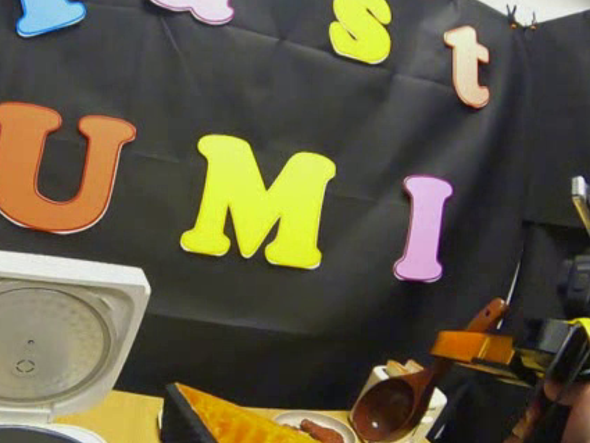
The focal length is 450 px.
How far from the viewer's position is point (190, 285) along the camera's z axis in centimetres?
94.2

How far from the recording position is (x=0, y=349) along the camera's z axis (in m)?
0.36

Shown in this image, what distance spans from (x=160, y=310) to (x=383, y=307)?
55.9cm

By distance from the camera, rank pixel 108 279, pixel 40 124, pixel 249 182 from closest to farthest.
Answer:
pixel 108 279 < pixel 40 124 < pixel 249 182

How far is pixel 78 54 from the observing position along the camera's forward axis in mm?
826

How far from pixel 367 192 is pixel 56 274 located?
0.81 m

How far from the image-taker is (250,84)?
3.178ft

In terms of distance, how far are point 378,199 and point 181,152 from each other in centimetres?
49.0

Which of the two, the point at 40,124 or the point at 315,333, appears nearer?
the point at 40,124

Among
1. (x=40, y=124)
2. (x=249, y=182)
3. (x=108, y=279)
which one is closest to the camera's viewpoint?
(x=108, y=279)

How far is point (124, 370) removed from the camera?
0.89 meters

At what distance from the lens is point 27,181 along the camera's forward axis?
2.590 ft

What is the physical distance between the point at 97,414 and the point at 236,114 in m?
0.76

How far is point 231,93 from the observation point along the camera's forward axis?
95.5cm

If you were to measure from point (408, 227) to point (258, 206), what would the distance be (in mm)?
394

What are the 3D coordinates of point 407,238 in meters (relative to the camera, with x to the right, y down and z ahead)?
(0.290, 0.047, 1.096)

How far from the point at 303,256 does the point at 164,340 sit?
0.38 m

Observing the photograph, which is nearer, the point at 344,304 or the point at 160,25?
the point at 160,25

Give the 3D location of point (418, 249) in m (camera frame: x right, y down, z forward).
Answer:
(0.320, 0.077, 1.088)

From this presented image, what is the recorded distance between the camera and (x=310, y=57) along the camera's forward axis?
1009 mm

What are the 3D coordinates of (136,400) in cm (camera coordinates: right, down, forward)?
(-27.6, 40.6, 77.2)

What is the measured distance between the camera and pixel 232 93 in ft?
3.14
